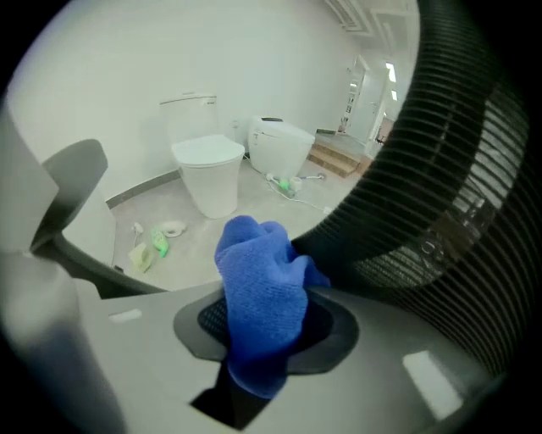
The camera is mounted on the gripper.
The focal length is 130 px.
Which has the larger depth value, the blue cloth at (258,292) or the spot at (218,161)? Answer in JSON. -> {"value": "spot at (218,161)"}
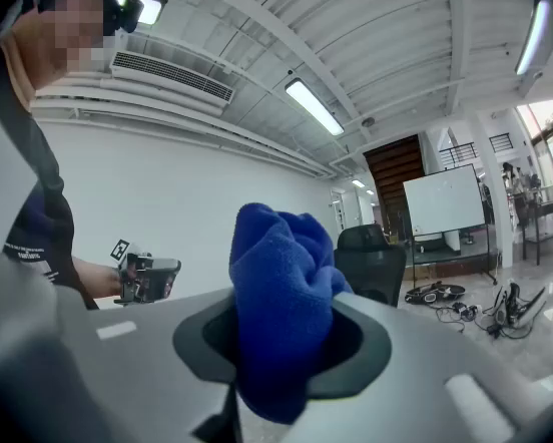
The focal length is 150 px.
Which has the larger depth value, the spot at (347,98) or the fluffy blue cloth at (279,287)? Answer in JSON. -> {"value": "spot at (347,98)"}
